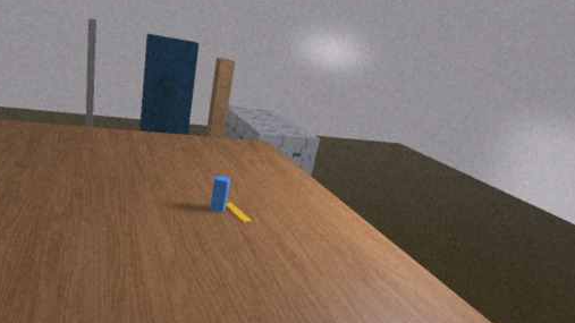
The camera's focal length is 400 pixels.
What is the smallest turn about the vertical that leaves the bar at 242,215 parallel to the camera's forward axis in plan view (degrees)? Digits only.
40
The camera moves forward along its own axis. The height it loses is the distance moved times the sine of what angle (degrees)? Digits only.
16
